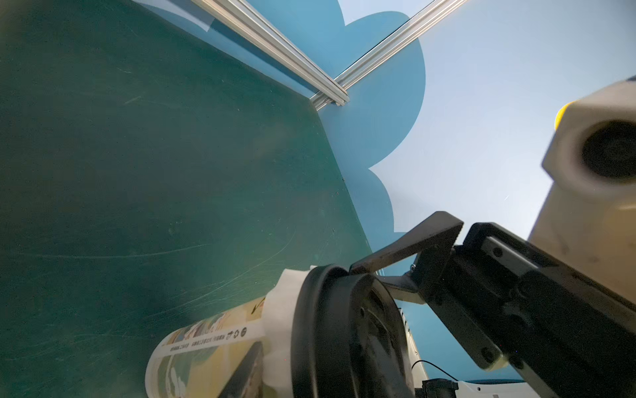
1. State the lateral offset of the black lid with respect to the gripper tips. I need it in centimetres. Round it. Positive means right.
1
